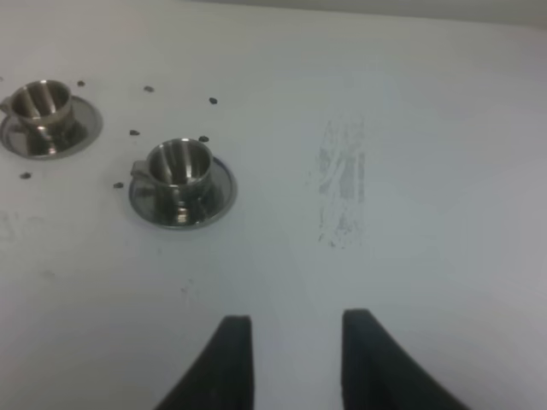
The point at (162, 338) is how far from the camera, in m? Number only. 0.390
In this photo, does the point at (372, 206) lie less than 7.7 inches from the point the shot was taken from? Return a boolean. False
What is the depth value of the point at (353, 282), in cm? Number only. 42.6
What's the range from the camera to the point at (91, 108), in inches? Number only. 22.0
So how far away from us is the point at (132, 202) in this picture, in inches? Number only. 18.5
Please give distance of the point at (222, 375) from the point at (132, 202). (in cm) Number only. 40.0
